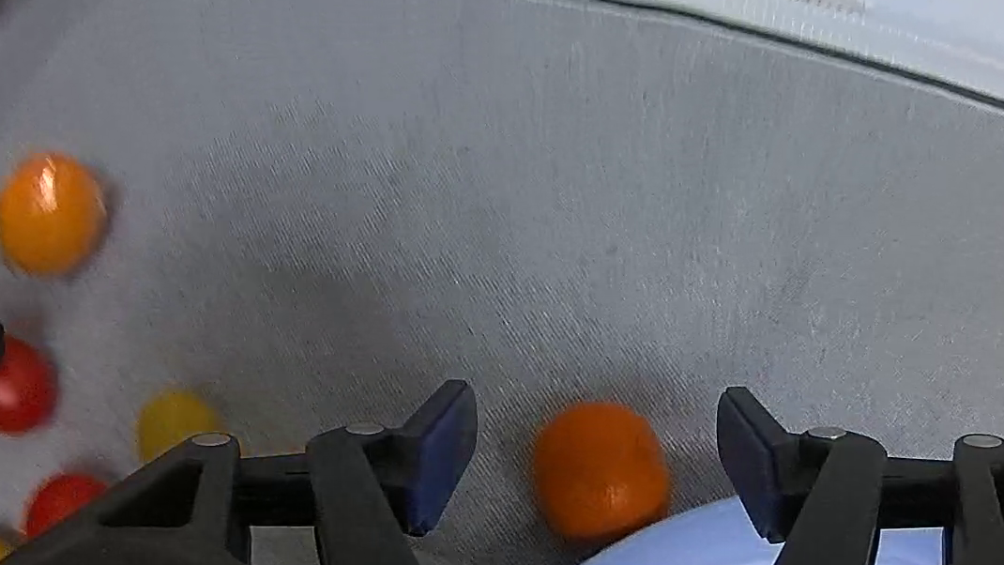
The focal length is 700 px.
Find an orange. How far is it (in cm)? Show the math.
Location: (601, 480)
Opposite edges: (535, 488), (661, 452)
Span in the image = √((661 − 535)² + (488 − 452)²) = 131 px
Physical span ≈ 3.3 cm
Depth = focal length × physical span ÷ span in the image = 700 × 3.3 ÷ 131 = 17.6 cm
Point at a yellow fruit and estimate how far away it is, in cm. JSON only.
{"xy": [174, 416], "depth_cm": 15.7}
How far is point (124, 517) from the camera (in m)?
0.063
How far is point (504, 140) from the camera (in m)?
0.236
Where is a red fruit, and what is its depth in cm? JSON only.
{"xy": [12, 399], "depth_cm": 14.8}
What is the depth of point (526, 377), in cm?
19.8
